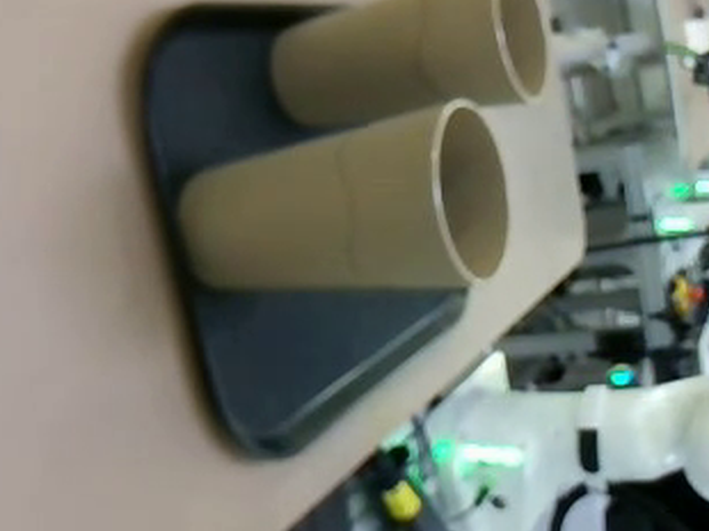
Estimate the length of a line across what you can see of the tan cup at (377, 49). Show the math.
Actual size ≈ 17.0 cm
Endpoints: (273, 64), (544, 27)
Size in pixels = √((544 - 273)² + (64 - 27)²) = 274 px
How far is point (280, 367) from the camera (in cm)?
48.8
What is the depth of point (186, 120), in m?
0.431
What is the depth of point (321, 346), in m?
0.529
